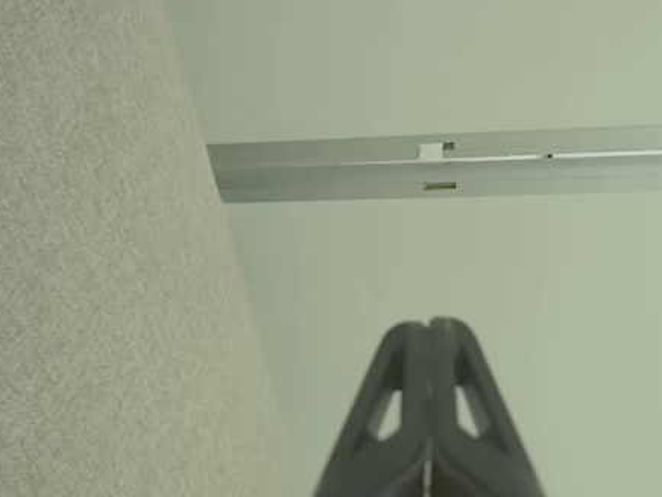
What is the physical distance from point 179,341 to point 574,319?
0.565 meters

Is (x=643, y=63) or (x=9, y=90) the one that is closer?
(x=9, y=90)

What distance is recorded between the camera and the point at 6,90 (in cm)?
24.0

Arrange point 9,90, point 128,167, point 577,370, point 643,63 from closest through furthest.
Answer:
point 9,90 → point 128,167 → point 643,63 → point 577,370

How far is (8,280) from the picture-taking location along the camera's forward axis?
235mm

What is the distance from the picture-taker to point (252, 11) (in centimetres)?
70.6

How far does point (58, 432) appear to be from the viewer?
0.255m

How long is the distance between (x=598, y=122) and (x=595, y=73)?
0.052m

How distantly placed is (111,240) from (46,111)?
5.8 cm

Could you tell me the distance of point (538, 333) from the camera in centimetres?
82.5

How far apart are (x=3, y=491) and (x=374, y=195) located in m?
0.589

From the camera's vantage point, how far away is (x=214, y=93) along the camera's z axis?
758 mm

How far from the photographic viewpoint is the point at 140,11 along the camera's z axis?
1.112 feet

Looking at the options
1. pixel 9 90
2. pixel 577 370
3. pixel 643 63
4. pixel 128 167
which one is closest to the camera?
pixel 9 90

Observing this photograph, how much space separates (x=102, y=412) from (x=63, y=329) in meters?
0.041

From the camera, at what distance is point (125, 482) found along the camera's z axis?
0.973 feet

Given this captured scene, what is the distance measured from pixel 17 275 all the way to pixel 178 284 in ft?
0.409

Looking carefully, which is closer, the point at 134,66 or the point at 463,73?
the point at 134,66

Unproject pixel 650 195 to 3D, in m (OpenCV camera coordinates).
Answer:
(0.321, -0.054, 0.724)

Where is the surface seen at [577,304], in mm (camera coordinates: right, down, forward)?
(273, 62, 798)

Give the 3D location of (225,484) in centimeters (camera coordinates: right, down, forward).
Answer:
(-5.9, 13.1, 41.0)

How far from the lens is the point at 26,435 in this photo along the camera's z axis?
0.239m

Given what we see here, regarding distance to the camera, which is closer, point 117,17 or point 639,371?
point 117,17
